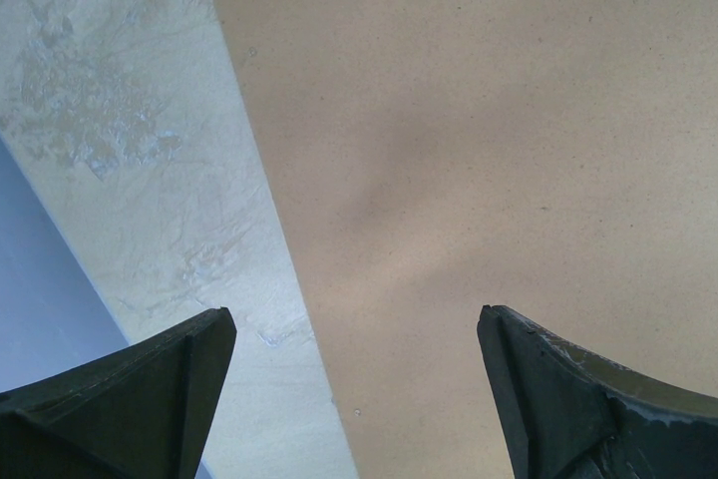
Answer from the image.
Gripper needs to go left or right to reach the plain brown hardboard sheet at (528,152)? right
Forward distance along the tool axis, fingertips to the plain brown hardboard sheet at (528,152) in centimetres? Leave out the unit. 10.5
